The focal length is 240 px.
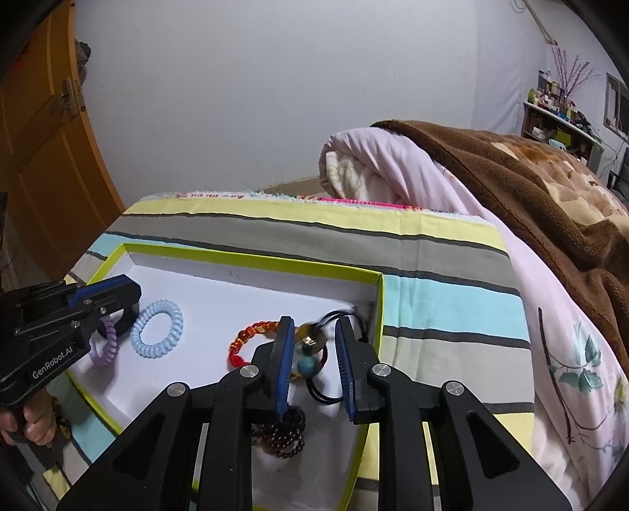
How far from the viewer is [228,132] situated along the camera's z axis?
3.209 feet

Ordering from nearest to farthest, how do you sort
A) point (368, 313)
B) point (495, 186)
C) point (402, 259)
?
point (368, 313) < point (402, 259) < point (495, 186)

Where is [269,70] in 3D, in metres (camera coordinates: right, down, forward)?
(-0.193, -0.859, 0.811)

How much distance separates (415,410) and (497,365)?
0.385 ft

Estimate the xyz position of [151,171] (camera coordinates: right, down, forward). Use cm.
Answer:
(-83.4, -48.0, 98.8)

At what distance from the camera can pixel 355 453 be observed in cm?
8.5

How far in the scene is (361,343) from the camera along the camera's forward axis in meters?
0.096

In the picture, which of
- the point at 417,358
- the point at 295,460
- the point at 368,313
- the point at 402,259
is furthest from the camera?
the point at 402,259

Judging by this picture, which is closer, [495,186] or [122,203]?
[495,186]

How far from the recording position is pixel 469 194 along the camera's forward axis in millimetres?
297

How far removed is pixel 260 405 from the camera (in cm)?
6.6

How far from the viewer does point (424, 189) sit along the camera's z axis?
33.4 cm

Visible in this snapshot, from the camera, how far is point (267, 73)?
0.817m

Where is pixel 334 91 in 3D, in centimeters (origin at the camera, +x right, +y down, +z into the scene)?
(10.6, -82.2, 93.6)

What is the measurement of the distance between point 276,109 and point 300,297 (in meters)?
1.084

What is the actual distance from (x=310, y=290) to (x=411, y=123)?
1.559 feet

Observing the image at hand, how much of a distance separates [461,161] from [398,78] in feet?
3.183

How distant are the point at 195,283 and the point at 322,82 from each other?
1.118m

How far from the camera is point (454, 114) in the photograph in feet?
3.568

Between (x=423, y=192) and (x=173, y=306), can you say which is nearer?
(x=173, y=306)

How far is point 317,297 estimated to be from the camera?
180mm

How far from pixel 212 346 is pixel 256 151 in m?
1.125

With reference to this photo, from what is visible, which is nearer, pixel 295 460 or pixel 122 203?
pixel 295 460
